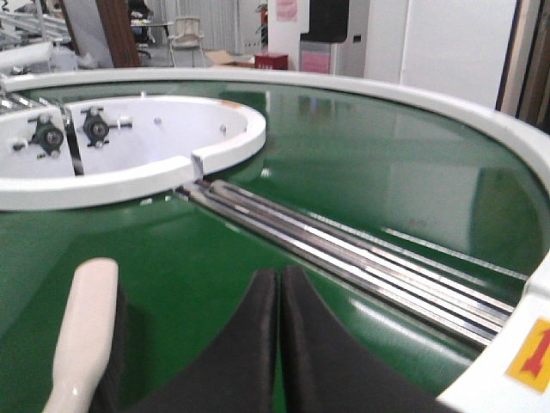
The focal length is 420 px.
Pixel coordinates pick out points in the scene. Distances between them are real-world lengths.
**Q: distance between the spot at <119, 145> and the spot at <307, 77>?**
72.8 cm

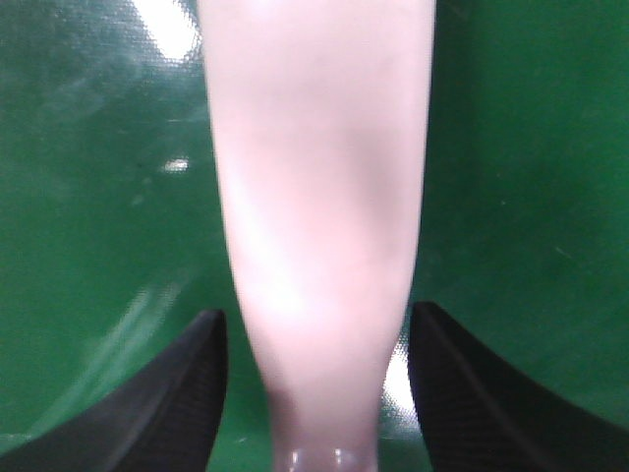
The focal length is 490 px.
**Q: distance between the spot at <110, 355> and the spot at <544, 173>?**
15.1 cm

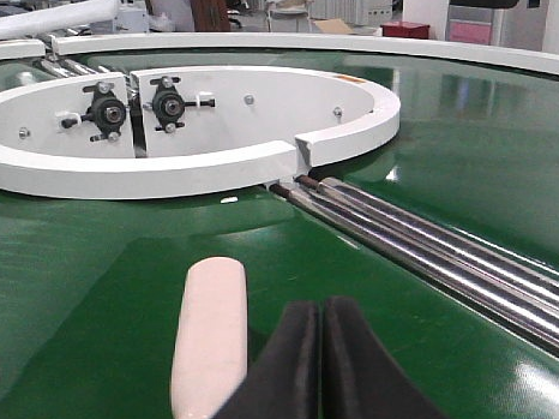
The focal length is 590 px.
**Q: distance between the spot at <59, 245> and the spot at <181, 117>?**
64.3 cm

